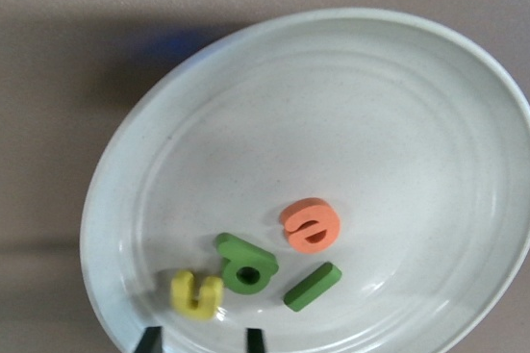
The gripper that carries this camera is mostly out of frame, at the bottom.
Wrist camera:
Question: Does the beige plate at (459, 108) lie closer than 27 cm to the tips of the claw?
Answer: Yep.

